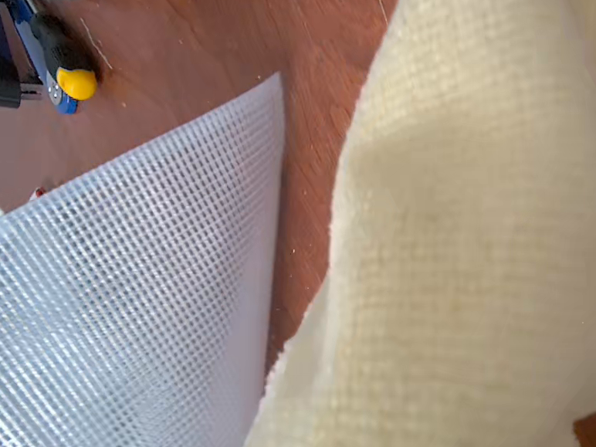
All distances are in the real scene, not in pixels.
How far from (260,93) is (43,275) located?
11.2 cm

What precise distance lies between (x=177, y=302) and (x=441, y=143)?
172 millimetres

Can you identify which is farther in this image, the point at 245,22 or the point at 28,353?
the point at 245,22

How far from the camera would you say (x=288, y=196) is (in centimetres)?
26.1

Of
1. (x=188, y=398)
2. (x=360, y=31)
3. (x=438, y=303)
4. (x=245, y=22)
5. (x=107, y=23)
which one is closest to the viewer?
(x=438, y=303)

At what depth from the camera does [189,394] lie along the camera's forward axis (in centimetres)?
23.1

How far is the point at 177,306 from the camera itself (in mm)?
228

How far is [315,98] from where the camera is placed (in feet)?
0.766

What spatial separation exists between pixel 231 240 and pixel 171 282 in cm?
3.1

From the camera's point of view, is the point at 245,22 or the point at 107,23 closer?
the point at 245,22

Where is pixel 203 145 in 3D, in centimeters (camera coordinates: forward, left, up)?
(23.2, 3.8, 3.0)

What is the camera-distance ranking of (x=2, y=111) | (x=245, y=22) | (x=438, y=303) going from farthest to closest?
(x=2, y=111) > (x=245, y=22) > (x=438, y=303)

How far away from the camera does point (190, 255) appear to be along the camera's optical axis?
230 mm

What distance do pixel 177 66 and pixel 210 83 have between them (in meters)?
0.033

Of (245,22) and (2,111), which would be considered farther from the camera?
(2,111)

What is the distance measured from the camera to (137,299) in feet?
0.726

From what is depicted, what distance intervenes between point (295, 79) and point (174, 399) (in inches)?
5.50

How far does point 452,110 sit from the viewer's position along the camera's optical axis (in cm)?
7.7

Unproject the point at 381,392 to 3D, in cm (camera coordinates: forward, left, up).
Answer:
(6.6, -1.1, -2.0)

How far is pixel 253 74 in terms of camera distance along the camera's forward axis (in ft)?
0.869

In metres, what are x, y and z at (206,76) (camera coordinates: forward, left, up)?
(0.299, 0.046, 0.073)

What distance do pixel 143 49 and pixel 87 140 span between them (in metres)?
0.119

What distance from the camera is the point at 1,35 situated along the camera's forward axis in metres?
0.440
